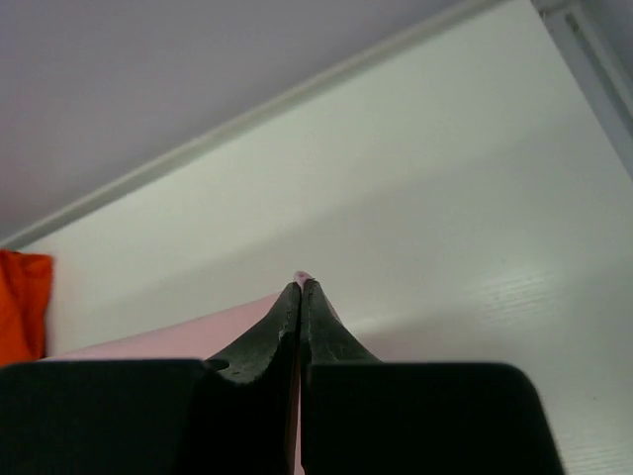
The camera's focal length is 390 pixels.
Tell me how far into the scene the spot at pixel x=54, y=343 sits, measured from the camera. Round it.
Looks like 64 centimeters.
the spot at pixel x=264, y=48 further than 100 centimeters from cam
No.
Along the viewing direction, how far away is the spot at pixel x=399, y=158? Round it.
48 centimeters from the camera.
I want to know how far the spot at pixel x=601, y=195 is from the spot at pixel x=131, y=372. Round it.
Around 47 centimeters.
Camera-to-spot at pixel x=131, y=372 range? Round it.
3 centimeters, roughly.
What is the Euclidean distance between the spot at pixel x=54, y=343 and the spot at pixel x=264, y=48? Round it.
Just about 58 centimeters.
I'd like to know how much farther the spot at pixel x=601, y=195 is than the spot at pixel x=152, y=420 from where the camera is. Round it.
36 centimeters farther.
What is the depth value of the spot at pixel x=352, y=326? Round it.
Roughly 45 centimeters from the viewpoint.
